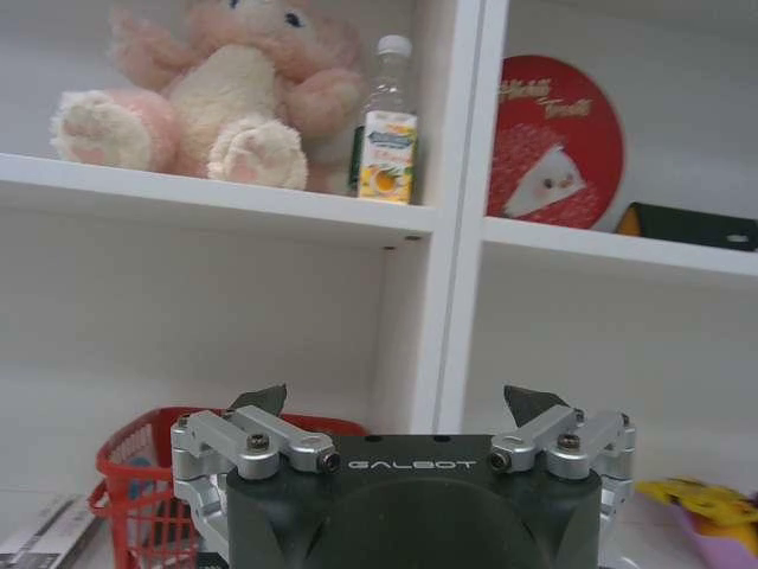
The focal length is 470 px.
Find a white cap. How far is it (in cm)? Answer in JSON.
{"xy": [391, 44], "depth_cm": 44.5}
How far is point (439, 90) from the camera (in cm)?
37.1
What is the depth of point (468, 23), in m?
0.341
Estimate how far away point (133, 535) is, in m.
0.389
